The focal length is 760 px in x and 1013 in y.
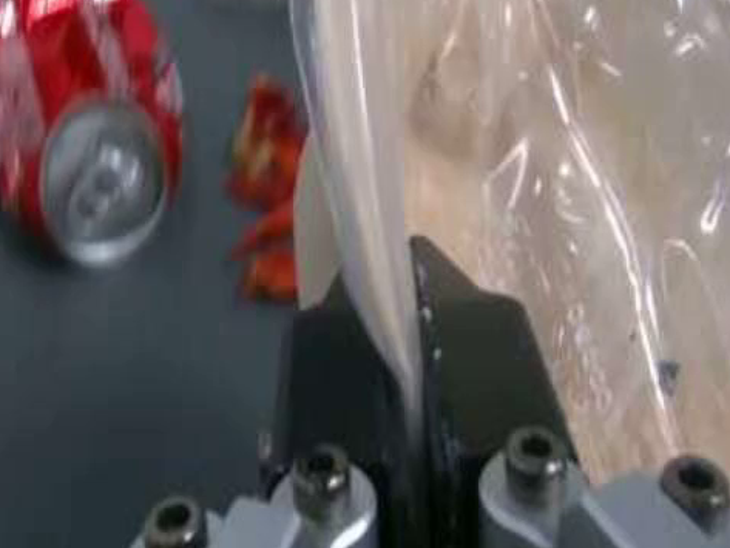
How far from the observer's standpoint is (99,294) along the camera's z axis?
0.30 metres

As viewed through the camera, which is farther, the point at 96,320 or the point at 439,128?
the point at 96,320

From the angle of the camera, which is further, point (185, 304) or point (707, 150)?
point (185, 304)

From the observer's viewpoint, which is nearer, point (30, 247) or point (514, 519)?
point (514, 519)

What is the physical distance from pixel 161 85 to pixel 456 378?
0.818 feet

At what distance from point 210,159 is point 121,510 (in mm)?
143

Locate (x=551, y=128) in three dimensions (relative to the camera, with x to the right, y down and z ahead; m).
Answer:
(0.048, -0.028, 0.196)

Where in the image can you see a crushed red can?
[76,94]

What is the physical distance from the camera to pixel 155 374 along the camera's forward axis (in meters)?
0.28

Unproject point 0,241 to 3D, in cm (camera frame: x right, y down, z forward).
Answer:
(-15.0, -1.0, 30.1)

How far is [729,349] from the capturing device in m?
0.19

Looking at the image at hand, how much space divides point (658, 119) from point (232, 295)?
177 millimetres

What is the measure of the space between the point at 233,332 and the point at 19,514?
93mm

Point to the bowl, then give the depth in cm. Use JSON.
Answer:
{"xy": [593, 130], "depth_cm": 19.6}

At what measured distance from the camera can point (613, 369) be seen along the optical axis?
194mm

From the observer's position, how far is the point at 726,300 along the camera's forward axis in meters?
0.19

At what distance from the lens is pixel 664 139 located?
0.19 metres

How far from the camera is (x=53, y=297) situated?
0.29 meters

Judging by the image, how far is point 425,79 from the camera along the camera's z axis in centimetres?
18.5
